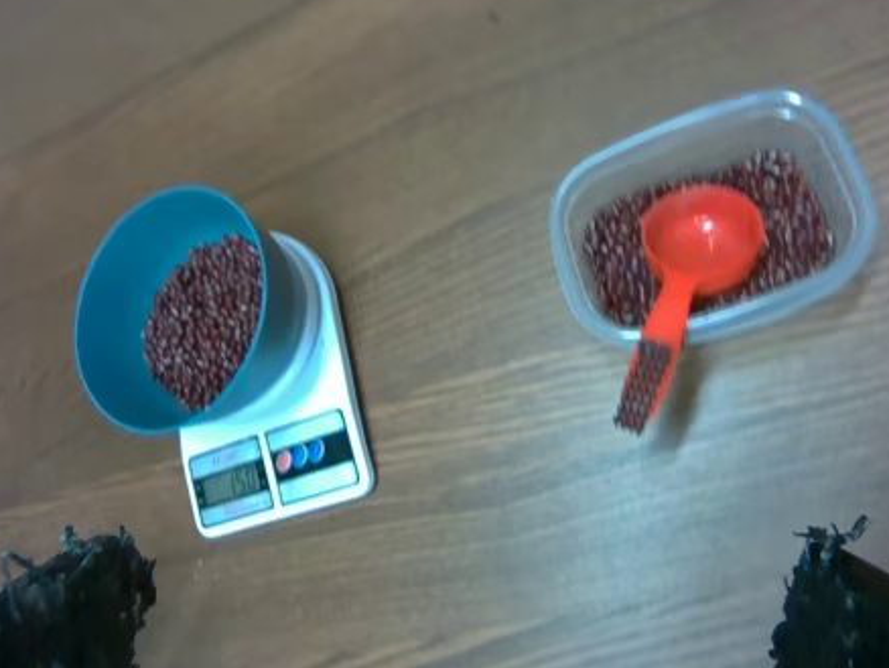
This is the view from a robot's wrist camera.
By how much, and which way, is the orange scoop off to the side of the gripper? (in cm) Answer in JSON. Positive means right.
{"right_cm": 13.0}
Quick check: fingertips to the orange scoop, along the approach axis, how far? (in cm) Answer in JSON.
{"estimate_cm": 29.7}
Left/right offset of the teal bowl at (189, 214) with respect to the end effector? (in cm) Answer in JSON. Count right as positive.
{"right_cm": -20.7}
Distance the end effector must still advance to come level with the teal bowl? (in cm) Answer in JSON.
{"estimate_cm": 38.9}
